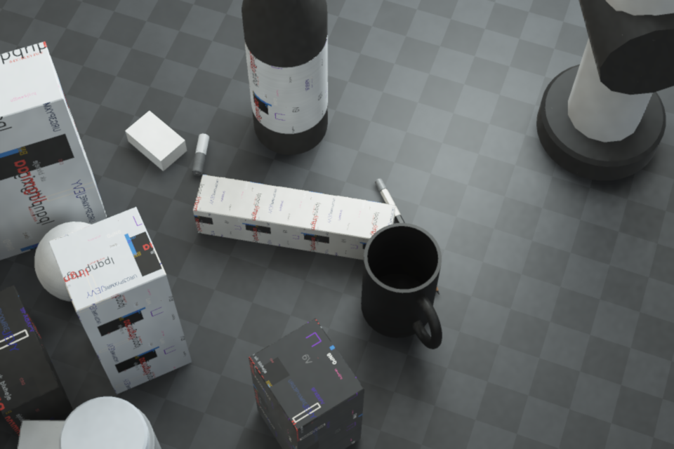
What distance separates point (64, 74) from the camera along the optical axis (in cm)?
120.2

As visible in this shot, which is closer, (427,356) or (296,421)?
(296,421)

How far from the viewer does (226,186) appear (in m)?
1.08

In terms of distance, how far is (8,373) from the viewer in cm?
98.1

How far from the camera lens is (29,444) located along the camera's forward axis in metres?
0.97

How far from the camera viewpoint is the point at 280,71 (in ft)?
3.38

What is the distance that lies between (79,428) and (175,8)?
52.3cm

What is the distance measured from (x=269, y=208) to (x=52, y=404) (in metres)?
0.27

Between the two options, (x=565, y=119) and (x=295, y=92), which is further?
(x=565, y=119)

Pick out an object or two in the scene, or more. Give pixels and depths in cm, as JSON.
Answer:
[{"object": "mug", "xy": [401, 269], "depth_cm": 108.1}]

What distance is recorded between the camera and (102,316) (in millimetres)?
896

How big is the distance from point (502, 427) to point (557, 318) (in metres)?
0.12

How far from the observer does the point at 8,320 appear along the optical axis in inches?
39.55

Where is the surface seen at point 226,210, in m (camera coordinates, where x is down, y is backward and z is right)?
(-0.013, -1.073, -0.104)

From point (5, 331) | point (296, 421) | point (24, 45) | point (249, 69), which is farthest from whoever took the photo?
point (24, 45)

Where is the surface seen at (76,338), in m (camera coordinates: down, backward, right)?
(0.106, -1.062, -0.243)

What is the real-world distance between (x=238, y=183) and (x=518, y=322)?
0.969ft

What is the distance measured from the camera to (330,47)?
1.22 m
